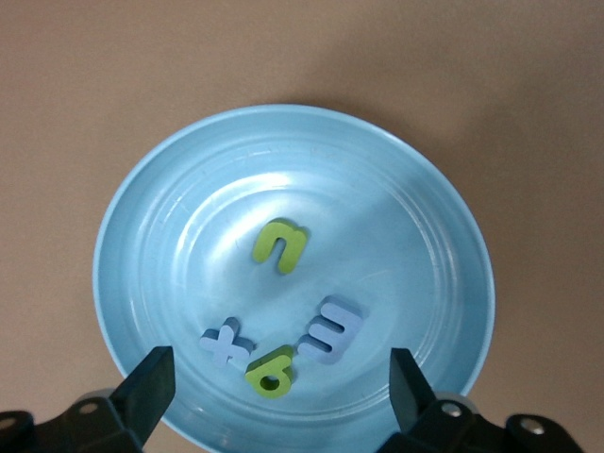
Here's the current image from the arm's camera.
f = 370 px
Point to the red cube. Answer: Not visible
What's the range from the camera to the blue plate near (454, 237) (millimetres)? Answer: Approximately 169 millimetres
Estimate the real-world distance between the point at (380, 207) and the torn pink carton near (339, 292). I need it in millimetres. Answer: No torn pink carton in view
